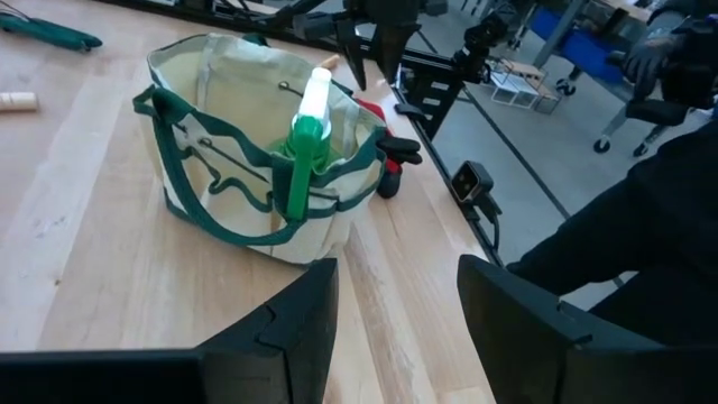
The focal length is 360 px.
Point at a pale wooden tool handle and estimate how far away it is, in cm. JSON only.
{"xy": [16, 101], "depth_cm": 37.0}
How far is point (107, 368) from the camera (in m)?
0.036
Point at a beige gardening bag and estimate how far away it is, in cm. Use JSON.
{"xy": [218, 106], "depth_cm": 35.6}
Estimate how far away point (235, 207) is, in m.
0.269
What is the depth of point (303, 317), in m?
0.069
